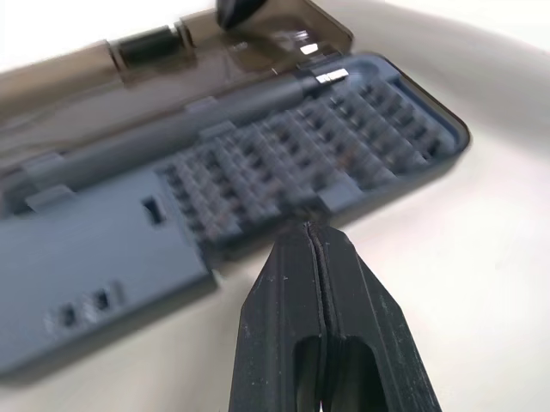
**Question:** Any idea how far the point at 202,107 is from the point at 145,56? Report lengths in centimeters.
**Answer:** It comes to 7.4 centimeters.

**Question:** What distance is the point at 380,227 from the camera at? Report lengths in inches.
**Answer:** I'd say 5.3 inches.

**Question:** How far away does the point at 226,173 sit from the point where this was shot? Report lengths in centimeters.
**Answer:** 14.5 centimeters or so.

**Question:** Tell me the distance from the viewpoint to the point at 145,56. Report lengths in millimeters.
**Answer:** The depth is 203 millimeters.

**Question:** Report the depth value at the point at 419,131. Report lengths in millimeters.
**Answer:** About 153 millimeters from the camera.

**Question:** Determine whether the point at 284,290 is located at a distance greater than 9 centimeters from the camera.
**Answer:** No.

